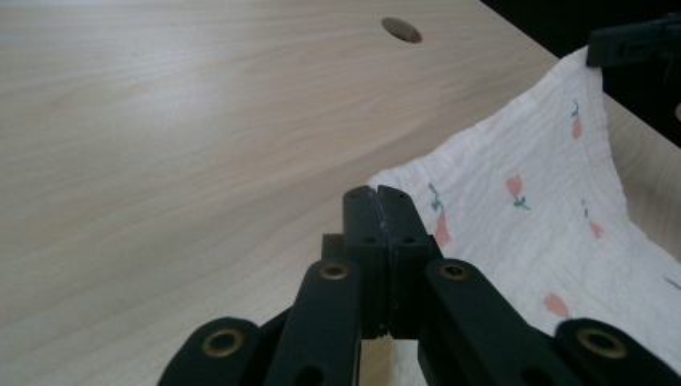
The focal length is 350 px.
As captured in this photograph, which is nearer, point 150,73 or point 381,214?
point 381,214

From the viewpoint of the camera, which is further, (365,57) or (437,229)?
(365,57)

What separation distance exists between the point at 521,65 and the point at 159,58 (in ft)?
1.33

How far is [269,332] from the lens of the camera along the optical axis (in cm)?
6.4

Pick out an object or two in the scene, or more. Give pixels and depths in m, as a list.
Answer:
- cloth (530,217): 0.226 m

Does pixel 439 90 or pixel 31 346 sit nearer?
pixel 31 346

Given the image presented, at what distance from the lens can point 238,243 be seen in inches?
6.63

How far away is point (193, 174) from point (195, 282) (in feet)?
0.20

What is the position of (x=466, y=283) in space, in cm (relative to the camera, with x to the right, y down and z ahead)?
(2.4, 1.8, 6.7)

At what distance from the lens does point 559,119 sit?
0.823 ft

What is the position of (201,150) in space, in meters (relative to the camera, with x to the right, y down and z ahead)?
(-0.077, -0.024, 0.195)

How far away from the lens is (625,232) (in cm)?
25.8

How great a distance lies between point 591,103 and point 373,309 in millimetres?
283

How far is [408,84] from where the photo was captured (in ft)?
1.02

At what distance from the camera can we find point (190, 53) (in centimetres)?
24.2

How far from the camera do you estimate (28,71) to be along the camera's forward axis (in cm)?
19.0

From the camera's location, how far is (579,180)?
10.28 inches

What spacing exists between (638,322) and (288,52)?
0.995 ft
